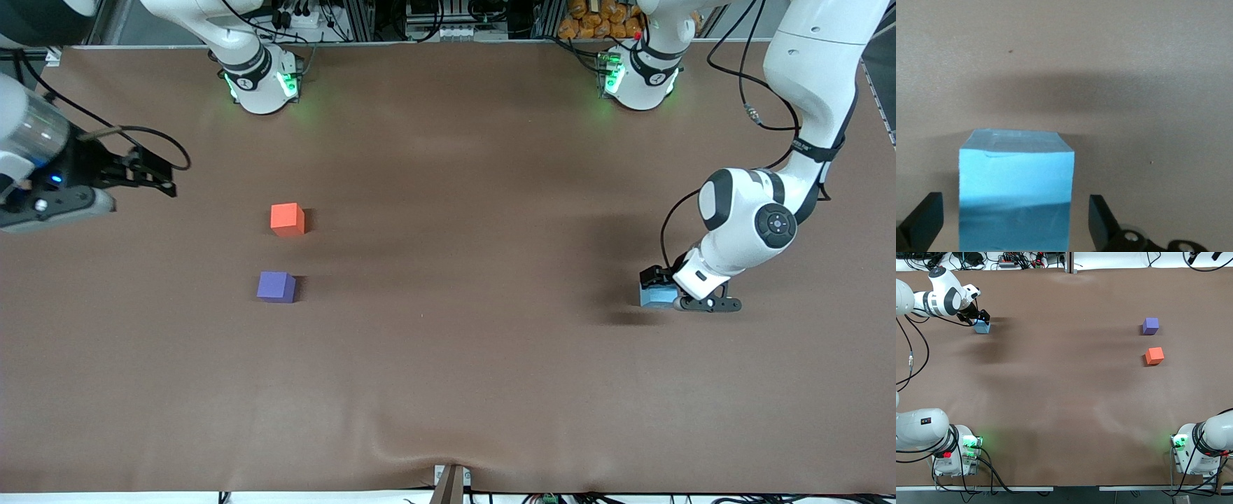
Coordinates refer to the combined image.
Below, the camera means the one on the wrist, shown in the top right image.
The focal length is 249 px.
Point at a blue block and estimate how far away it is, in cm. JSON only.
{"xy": [1016, 180], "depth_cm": 12.3}
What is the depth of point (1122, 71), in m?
0.18
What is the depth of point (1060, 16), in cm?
17.2
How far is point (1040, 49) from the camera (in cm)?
17.3
